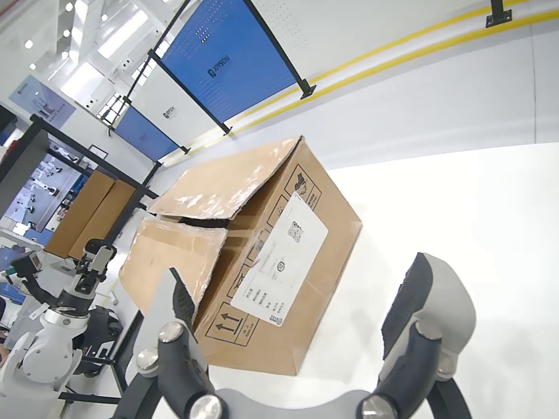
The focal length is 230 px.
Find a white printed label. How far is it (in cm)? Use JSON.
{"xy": [268, 289], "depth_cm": 23.3}
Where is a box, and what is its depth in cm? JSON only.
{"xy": [99, 202], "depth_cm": 70.5}
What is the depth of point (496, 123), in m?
0.98
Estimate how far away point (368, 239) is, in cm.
33.4
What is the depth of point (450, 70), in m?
1.31
